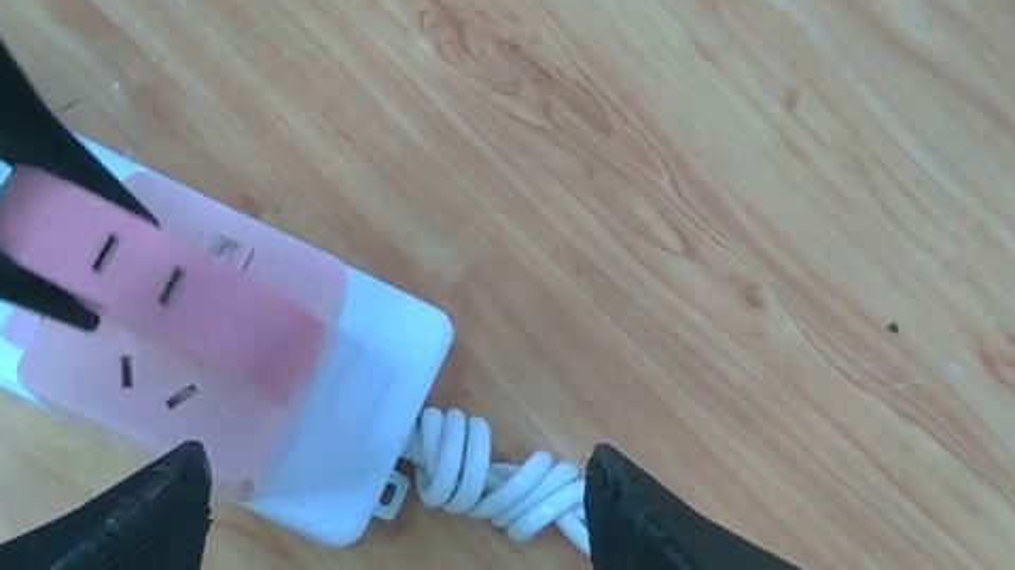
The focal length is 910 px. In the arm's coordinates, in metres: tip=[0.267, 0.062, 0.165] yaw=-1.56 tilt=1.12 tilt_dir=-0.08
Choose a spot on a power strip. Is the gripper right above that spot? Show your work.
Power strip: pixel (331, 486)
Spot straight below the gripper: (340, 507)
Offset right in the picture ≈ -0.003 m
Offset up in the picture ≈ 0.005 m
Picture right, in the arm's axes = (cos(yaw), sin(yaw)) = (cos(-1.56), sin(-1.56)) = (0.011, -1.000)
Picture up, in the arm's axes = (-sin(yaw), cos(yaw)) = (1.000, 0.011)
Move = offset right * picture right + offset up * picture up = -0.003 * (0.011, -1.000) + 0.005 * (1.000, 0.011) = (0.005, 0.003) m
New position = tip + move = (0.267, 0.062) + (0.005, 0.003) = (0.272, 0.065) m
Length of the move = sqrt(0.005^2 + 0.003^2) = 0.006 m
Lined up (within 0.02 m)? 0.006 < 0.02, so yes
